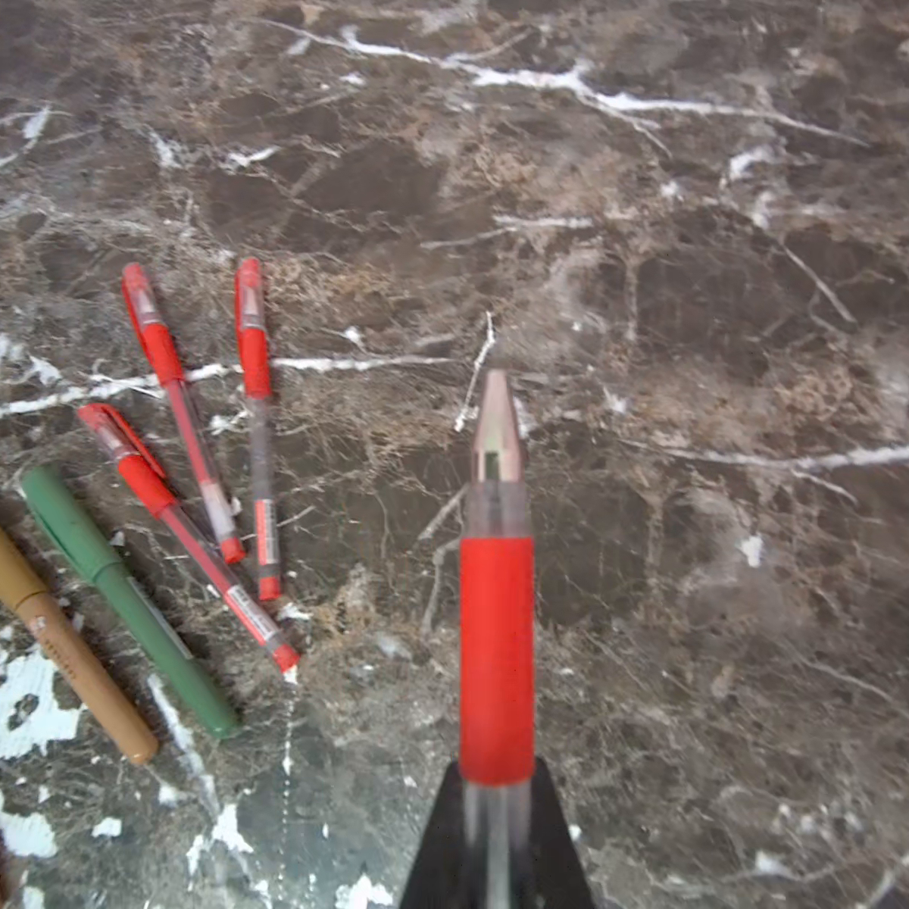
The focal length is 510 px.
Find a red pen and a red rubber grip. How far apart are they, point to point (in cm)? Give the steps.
Red pen: pixel (154, 335), depth: about 23.8 cm
Red rubber grip: pixel (482, 721), depth: about 6.9 cm
Difference in the image plane: about 17.7 cm
Depth difference = 23.8 - 6.9 = 16.9 cm
Total distance = sqrt(difference in the image plane^2 + depth difference^2) = sqrt(17.7^2 + 16.9^2) = 24.5 cm
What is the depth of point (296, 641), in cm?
20.7
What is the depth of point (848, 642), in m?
0.192
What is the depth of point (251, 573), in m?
0.215
